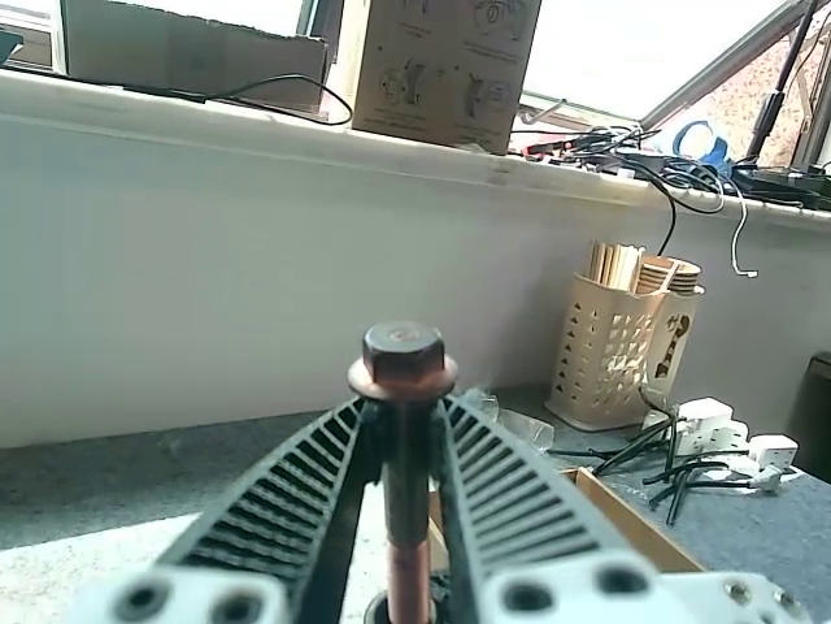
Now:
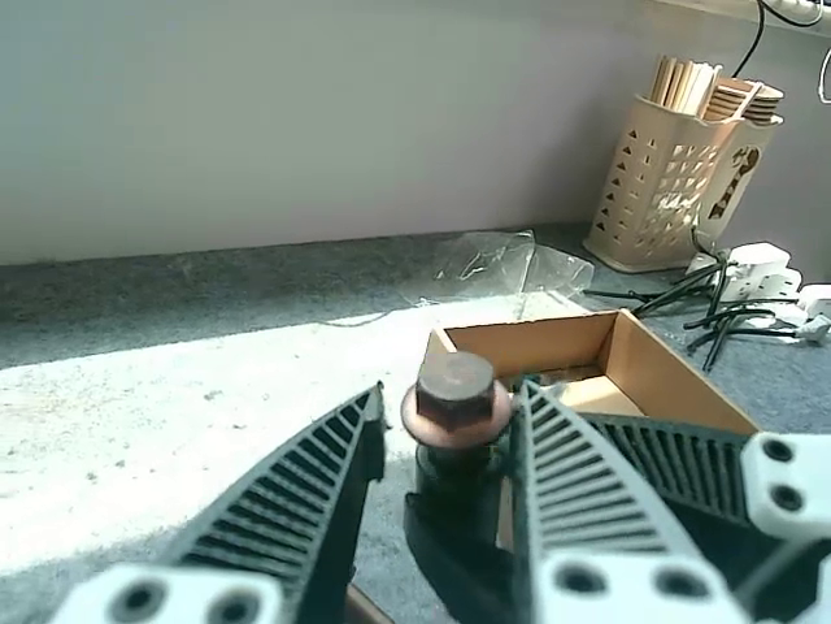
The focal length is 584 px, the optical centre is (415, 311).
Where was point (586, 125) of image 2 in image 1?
[536, 299]
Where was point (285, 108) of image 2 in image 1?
[272, 297]
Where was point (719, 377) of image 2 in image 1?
[682, 531]
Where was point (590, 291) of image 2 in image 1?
[553, 451]
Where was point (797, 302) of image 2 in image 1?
[748, 453]
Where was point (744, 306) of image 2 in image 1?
[699, 459]
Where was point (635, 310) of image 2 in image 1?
[598, 467]
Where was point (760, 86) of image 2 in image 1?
[679, 263]
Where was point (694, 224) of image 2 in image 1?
[642, 382]
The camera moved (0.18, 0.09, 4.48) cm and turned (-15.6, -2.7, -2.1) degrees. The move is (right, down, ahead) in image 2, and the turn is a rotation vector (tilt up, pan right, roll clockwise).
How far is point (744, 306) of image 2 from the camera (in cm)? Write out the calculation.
Match in image 1: (699, 459)
Lens distortion: small
Corrected for the turn = (699, 459) rotated by (15.6, 2.7, 2.1) degrees = (721, 309)
Parallax in x = 721 - 744 = -23 px
Pixels from centre = 721 - 415 = 306 px
Depth = (focal length × move right - pixels from centre × move ahead) / parallax = (584 × 0.18 - 306 × 4.48) / (-23) = (105.12 - 1370.88) / (-23) = -1265.76 / (-23) = 55.0 cm
